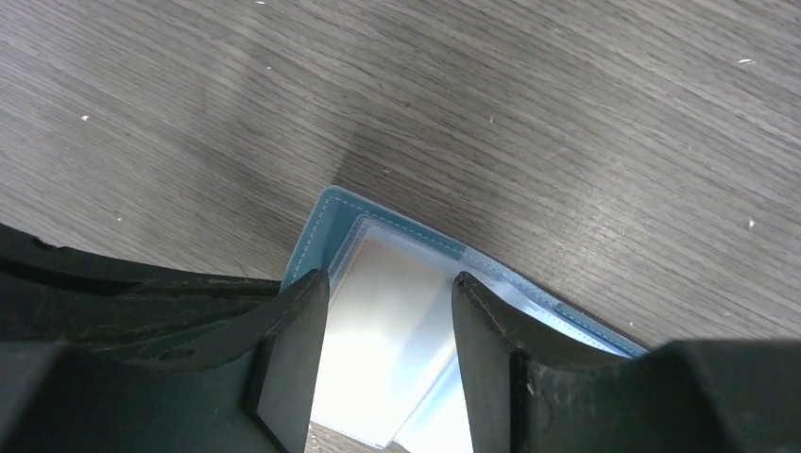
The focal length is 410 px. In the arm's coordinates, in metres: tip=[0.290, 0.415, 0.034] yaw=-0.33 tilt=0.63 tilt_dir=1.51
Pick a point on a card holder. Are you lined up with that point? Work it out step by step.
Card holder: at (326, 222)
Where the gripper would land, going straight down: (391, 272)
Gap right in the picture: about -0.023 m
Gap up in the picture: about 0.021 m
Picture right, in the arm's axes = (cos(yaw), sin(yaw)) = (cos(-0.33), sin(-0.33)) = (0.946, -0.324)
Picture up, in the arm's axes = (-sin(yaw), cos(yaw)) = (0.324, 0.946)
Move = gap right * picture right + gap up * picture up = -0.023 * (0.946, -0.324) + 0.021 * (0.324, 0.946) = (-0.015, 0.027) m
Goal = tip + move = (0.290, 0.415) + (-0.015, 0.027) = (0.275, 0.442) m
Distance to move = sqrt((-0.015)^2 + 0.027^2) = 0.031 m
Lined up (within 0.02 m)? 0.031 >= 0.02, so no
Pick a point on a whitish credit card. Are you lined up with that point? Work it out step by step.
Whitish credit card: at (397, 283)
Where the gripper would land, going straight down: (391, 272)
Gap right in the picture: about 0.002 m
Gap up in the picture: about -0.005 m
Picture right, in the arm's axes = (cos(yaw), sin(yaw)) = (cos(-0.33), sin(-0.33)) = (0.946, -0.324)
Picture up, in the arm's axes = (-sin(yaw), cos(yaw)) = (0.324, 0.946)
Move = gap right * picture right + gap up * picture up = 0.002 * (0.946, -0.324) + (-0.005) * (0.324, 0.946) = (0.000, -0.005) m
Goal = tip + move = (0.290, 0.415) + (0.000, -0.005) = (0.290, 0.410) m
Distance to move = sqrt(0.000^2 + (-0.005)^2) = 0.005 m
Lined up (within 0.02 m)? 0.005 < 0.02, so yes
